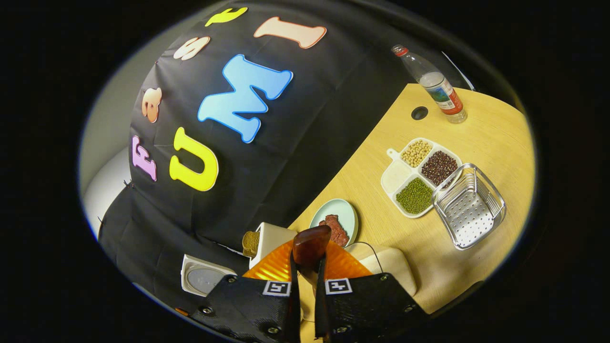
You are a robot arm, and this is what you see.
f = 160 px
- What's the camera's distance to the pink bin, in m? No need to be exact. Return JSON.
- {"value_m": null}
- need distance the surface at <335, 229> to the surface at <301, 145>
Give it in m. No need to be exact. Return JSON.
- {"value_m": 0.38}
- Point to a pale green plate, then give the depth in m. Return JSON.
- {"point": [339, 211], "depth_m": 0.43}
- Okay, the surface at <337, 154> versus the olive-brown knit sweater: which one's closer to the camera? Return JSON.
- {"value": null}
